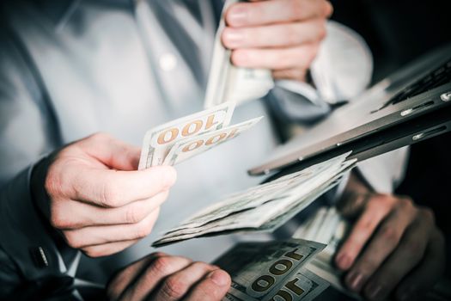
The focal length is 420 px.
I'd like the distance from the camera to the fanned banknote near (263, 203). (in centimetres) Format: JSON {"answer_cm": 28.1}
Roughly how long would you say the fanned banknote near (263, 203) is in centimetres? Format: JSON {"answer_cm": 14.5}
